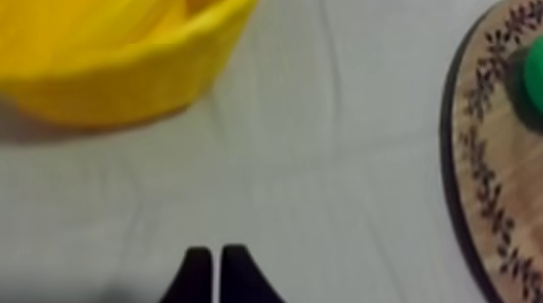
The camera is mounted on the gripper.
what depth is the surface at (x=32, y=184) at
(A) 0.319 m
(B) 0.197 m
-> (A) 0.319 m
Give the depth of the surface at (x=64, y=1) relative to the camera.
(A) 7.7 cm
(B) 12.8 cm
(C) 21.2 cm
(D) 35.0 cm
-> (D) 35.0 cm
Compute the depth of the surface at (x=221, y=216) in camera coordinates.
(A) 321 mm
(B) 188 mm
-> (A) 321 mm
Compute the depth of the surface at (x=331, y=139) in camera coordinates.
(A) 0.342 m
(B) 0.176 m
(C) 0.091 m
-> (A) 0.342 m
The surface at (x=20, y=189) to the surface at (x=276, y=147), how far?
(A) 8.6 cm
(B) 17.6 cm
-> (B) 17.6 cm
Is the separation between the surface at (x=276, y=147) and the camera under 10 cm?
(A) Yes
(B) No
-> (B) No
